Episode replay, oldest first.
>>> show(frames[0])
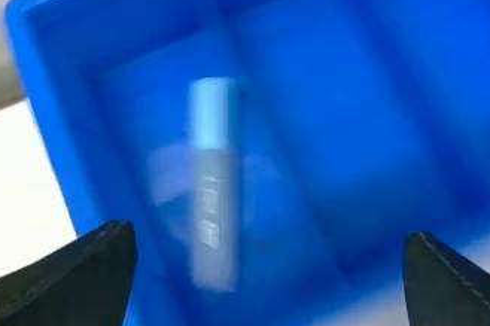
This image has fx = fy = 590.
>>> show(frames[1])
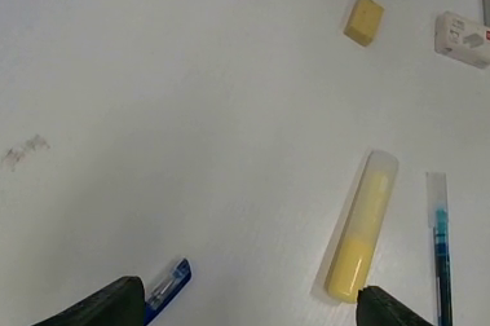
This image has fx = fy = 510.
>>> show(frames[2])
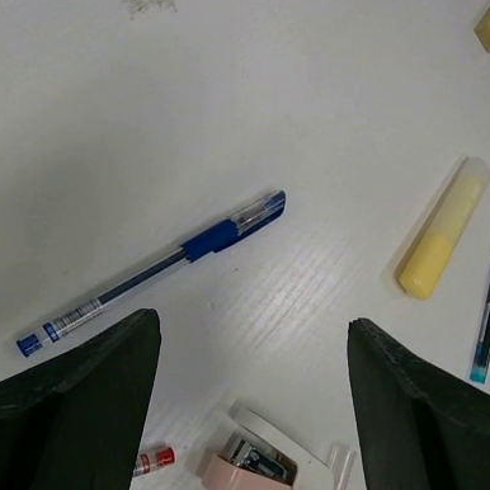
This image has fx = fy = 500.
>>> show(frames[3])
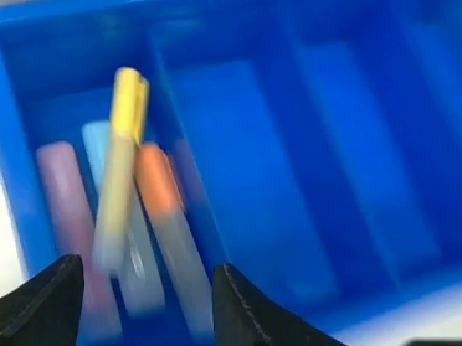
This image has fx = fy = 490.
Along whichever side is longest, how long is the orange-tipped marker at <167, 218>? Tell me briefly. The span of the orange-tipped marker at <167, 218> along its longest direction is 114 millimetres.
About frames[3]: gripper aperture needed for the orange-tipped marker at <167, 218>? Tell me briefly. The real-world width of the orange-tipped marker at <167, 218> is close to 18 millimetres.
